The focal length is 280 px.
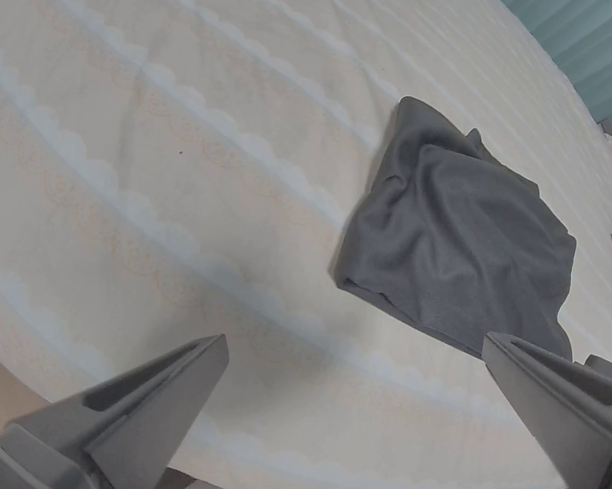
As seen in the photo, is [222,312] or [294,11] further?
[294,11]

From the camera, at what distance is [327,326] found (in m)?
0.170

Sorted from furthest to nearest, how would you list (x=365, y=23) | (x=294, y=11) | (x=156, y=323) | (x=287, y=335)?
(x=365, y=23), (x=294, y=11), (x=287, y=335), (x=156, y=323)

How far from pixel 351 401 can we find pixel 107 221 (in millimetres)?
173

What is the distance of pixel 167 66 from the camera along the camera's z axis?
0.543 ft

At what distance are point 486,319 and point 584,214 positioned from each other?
47.5 cm

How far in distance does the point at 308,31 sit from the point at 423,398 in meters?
0.329

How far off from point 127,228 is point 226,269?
0.191 feet

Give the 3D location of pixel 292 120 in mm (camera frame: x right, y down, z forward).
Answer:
(-12, -90, 193)

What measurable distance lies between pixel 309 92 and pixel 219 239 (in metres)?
0.136

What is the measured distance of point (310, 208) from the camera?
0.183 metres

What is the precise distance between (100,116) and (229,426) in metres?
0.192

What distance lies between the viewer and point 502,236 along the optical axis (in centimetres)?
21.8

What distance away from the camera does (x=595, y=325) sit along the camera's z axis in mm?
325

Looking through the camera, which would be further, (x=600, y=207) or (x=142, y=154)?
(x=600, y=207)

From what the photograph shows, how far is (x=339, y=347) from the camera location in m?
0.169

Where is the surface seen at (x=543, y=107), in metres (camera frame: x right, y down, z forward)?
(0.542, -0.306, 0.448)

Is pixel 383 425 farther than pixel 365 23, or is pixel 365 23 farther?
pixel 365 23

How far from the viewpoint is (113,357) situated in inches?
4.97

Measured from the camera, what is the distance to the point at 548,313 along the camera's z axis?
0.752 feet

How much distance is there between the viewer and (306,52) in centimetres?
21.3

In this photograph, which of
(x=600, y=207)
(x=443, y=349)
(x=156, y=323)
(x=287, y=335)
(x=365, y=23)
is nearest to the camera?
(x=156, y=323)

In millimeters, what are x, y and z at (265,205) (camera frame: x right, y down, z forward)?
(-26, -23, 172)
